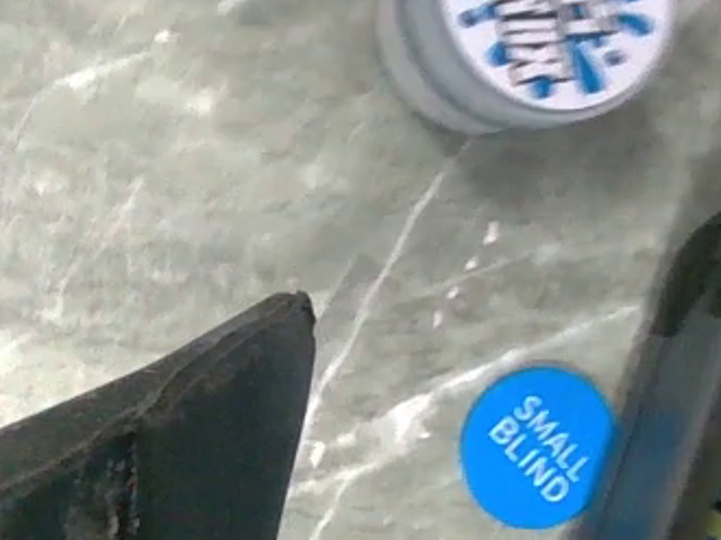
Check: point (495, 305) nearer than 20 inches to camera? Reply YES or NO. YES
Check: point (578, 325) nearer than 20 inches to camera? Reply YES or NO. YES
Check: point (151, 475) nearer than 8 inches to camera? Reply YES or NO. YES
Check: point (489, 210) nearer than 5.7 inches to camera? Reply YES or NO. NO
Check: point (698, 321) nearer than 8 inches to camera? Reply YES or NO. NO
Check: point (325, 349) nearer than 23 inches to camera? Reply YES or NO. YES
